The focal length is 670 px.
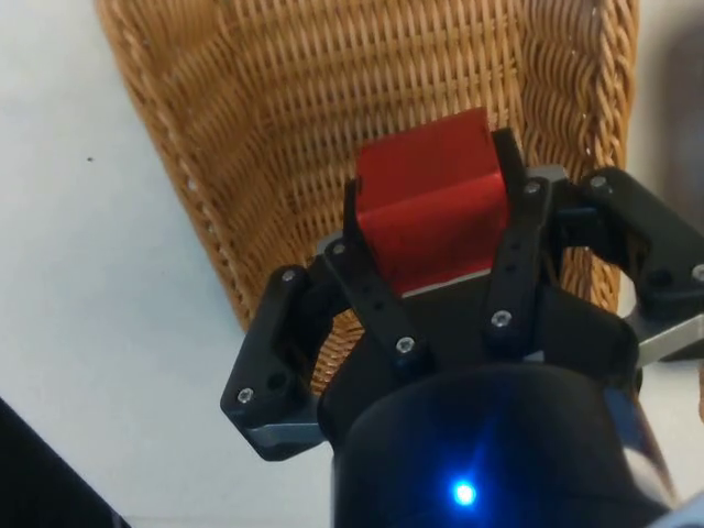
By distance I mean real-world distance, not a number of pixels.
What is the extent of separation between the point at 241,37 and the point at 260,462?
36.9cm

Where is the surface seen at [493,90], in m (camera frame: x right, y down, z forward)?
(0.068, -0.091, 0.329)

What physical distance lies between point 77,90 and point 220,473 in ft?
1.167

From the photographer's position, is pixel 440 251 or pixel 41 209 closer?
pixel 440 251

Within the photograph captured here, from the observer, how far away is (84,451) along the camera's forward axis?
54.9 centimetres

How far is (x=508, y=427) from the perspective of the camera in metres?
0.110

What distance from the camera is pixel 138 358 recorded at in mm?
471

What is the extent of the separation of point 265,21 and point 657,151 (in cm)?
21.7

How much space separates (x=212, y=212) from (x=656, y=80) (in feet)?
0.747

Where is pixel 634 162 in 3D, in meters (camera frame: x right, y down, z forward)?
(0.153, -0.062, 0.368)

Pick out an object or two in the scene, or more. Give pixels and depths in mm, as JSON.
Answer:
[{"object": "woven basket", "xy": [276, 132], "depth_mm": 340}, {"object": "red cube", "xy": [431, 198], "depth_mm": 182}]

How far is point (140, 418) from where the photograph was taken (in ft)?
1.704

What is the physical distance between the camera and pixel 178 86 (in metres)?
0.282

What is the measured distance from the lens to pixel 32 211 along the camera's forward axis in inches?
15.12

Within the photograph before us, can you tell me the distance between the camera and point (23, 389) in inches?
19.43

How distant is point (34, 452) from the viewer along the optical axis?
0.563 metres

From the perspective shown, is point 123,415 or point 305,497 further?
point 305,497

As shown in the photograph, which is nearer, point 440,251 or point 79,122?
point 440,251
